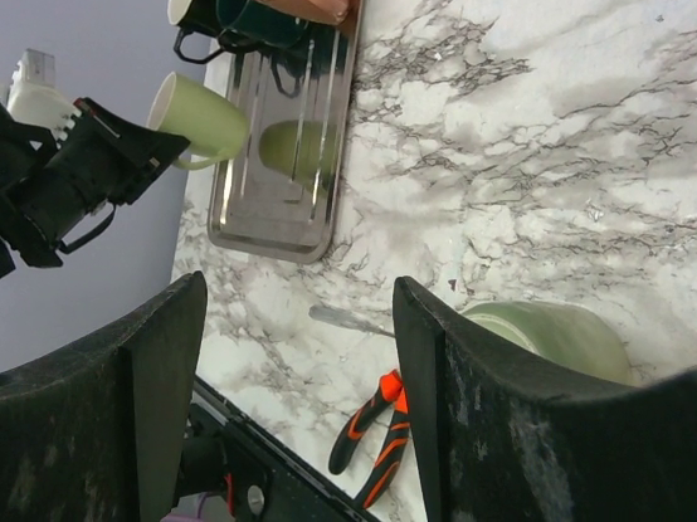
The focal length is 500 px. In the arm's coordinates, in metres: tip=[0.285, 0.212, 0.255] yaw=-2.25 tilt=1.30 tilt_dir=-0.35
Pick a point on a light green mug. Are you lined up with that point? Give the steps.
Light green mug: pixel (188, 110)
Spot straight below the gripper: (602, 320)
Error right in the image ≈ -0.335 m
Error up in the image ≈ 0.245 m
Image right, in the arm's axes = (cos(yaw), sin(yaw)) = (cos(-2.25), sin(-2.25)) = (-0.628, -0.778)
Image up, in the arm's axes = (-sin(yaw), cos(yaw)) = (0.778, -0.628)
Move = error right · image right + error up · image up = -0.335 · (-0.628, -0.778) + 0.245 · (0.778, -0.628) = (0.401, 0.107) m
Target = tip + move = (0.285, 0.212) + (0.401, 0.107) = (0.686, 0.319) m
Distance to move = √(0.401² + 0.107²) = 0.415 m
Lined up (within 0.02 m)? 0.415 ≥ 0.02, so no
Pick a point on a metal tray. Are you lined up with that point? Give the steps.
Metal tray: pixel (274, 195)
Spot straight below the gripper: (602, 320)
Error right in the image ≈ -0.339 m
Error up in the image ≈ 0.173 m
Image right, in the arm's axes = (cos(yaw), sin(yaw)) = (cos(-2.25), sin(-2.25)) = (-0.628, -0.778)
Image up, in the arm's axes = (-sin(yaw), cos(yaw)) = (0.778, -0.628)
Move = error right · image right + error up · image up = -0.339 · (-0.628, -0.778) + 0.173 · (0.778, -0.628) = (0.347, 0.155) m
Target = tip + move = (0.285, 0.212) + (0.347, 0.155) = (0.632, 0.367) m
Distance to move = √(0.347² + 0.155²) = 0.380 m
Lined up (within 0.02 m)? 0.380 ≥ 0.02, so no
